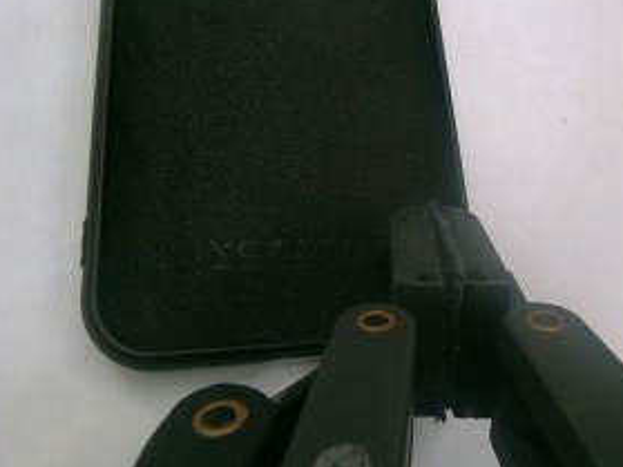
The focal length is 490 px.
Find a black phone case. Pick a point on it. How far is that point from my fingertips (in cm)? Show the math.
Where the fingertips would meet: pixel (423, 248), depth ≈ 11.2 cm
Black phone case: pixel (275, 130), depth ≈ 11.1 cm
Ahead = object depth − fingertip depth = 11.1 − 11.2 = -0.1 cm
Right of the fingertips ≈ -3.4 cm
Down from the fingertips ≈ -2.7 cm
Straight-line distance = √(ahead² + right² + down²) = √((-0.1)² + (-3.4)² + (-2.7)²) = 4.3 cm
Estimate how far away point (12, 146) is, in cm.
9.5
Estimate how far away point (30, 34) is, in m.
0.102
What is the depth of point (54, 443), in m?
0.083
